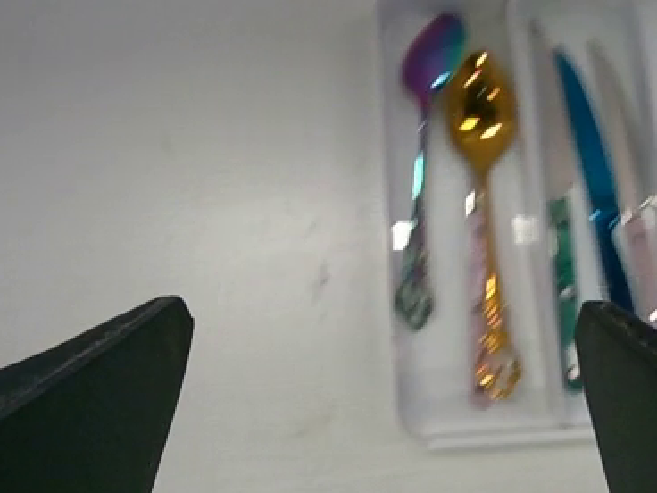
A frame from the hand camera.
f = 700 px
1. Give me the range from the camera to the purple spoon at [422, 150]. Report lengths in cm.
roughly 42.3cm
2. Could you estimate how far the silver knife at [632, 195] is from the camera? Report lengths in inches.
roughly 16.1in
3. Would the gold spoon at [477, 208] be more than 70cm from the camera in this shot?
nope
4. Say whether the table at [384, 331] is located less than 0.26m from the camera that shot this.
nope
